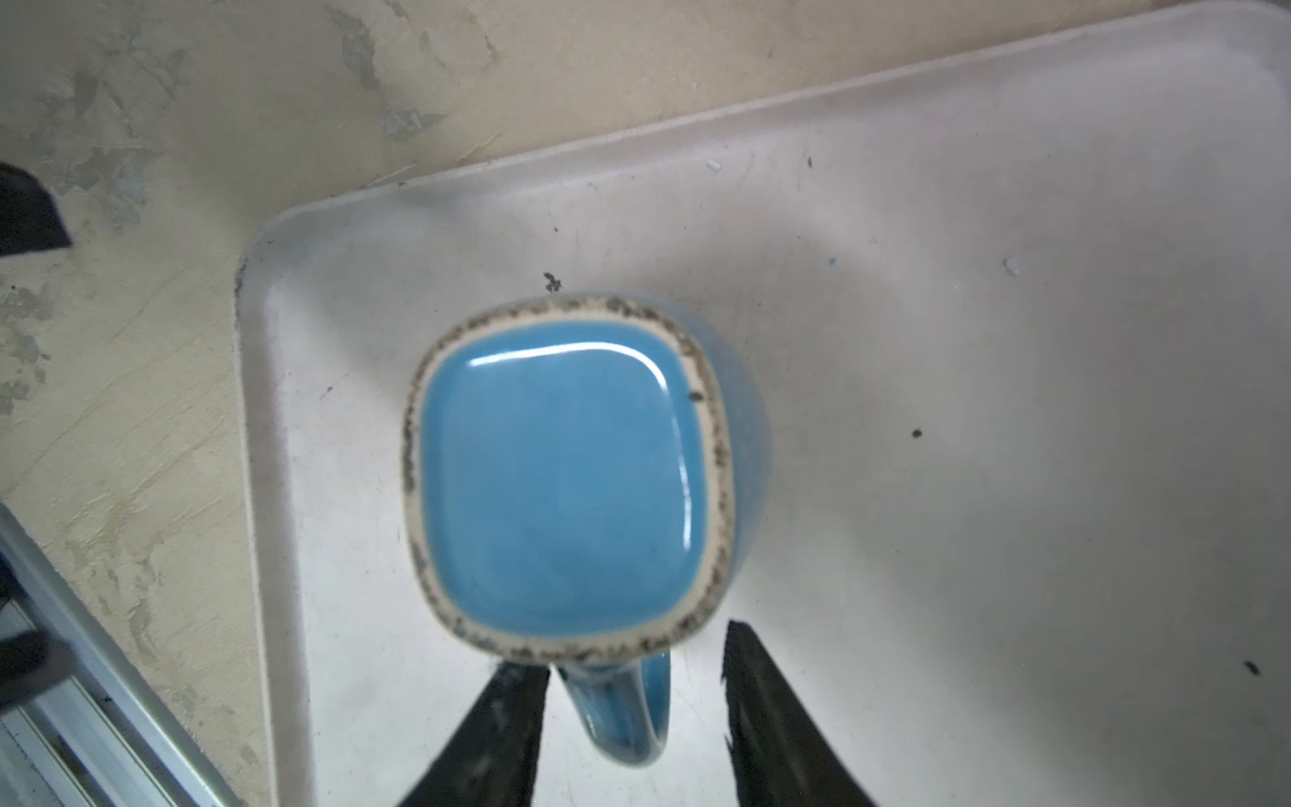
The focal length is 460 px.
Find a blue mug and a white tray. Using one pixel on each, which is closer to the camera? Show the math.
Blue mug: at (565, 481), depth ≈ 6.5 cm
White tray: at (979, 350), depth ≈ 15.4 cm
Depths: 6.5 < 15.4
Answer: blue mug
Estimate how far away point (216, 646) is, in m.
0.19
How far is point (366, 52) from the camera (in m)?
0.19
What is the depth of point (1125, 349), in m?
0.15
